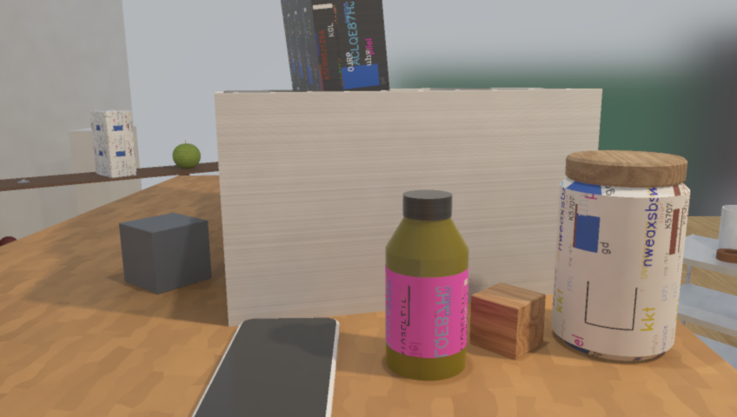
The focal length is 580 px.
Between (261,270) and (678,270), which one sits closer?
(678,270)

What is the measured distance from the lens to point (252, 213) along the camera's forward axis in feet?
1.365

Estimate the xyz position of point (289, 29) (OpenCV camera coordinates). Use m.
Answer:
(-0.090, -0.206, 0.664)

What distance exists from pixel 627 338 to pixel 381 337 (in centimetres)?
15.9

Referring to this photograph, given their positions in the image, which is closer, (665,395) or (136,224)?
(665,395)

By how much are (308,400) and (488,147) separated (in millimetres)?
239

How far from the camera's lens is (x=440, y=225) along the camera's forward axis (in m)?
0.339

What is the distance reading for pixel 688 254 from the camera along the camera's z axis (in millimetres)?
1401

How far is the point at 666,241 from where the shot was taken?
1.146ft

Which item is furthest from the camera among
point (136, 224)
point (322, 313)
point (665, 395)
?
point (136, 224)

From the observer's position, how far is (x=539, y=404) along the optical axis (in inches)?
12.61

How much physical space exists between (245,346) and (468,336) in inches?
6.04

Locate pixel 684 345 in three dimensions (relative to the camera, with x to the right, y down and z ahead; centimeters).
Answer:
(21.4, 9.3, 39.1)

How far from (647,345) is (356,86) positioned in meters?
0.287

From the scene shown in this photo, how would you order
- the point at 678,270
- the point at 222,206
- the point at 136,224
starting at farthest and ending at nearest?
1. the point at 136,224
2. the point at 222,206
3. the point at 678,270

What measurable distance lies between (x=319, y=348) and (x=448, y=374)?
0.084 meters

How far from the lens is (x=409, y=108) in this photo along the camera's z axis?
1.403ft

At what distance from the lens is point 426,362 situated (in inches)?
13.57

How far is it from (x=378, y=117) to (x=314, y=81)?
0.117 meters

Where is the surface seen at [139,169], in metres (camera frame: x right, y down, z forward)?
(-0.621, -0.105, 1.569)

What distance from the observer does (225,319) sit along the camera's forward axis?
1.452 feet

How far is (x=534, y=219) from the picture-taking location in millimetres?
470
